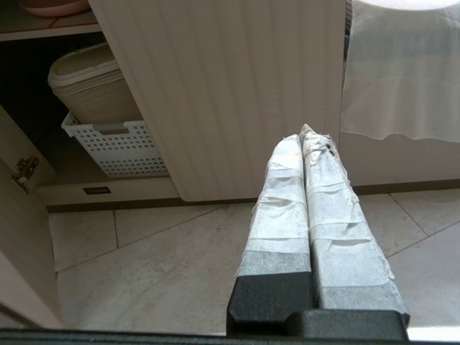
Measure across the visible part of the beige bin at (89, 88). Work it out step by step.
Actual span ~ 17.9 cm
Endpoints: (73, 52), (106, 123)
Apparent span = sqrt((106 - 73)**2 + (123 - 52)**2) = 78 px
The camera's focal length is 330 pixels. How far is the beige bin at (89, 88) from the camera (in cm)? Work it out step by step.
Depth = focal length * actual span / apparent span = 330 * 17.9 / 78 = 75.7 cm
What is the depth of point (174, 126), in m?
0.702
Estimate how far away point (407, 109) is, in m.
0.673
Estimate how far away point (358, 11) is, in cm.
59.3
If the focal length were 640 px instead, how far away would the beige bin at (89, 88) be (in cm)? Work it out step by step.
Depth = focal length * actual span / apparent span = 640 * 17.9 / 78 = 146.9 cm
